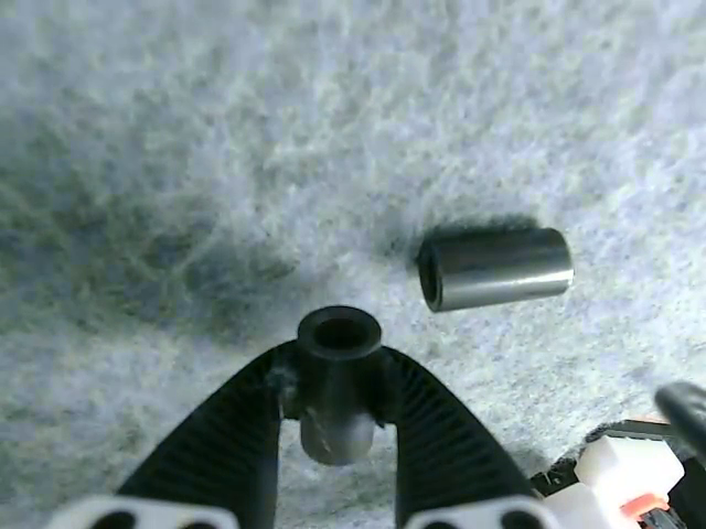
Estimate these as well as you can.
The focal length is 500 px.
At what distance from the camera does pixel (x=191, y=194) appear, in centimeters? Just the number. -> 10
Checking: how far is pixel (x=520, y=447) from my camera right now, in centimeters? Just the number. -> 21
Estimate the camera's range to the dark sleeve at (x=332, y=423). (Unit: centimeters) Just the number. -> 11
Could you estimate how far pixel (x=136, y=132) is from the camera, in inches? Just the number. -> 4
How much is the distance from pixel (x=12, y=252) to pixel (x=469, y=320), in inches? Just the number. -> 4
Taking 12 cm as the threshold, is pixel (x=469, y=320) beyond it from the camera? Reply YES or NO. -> YES
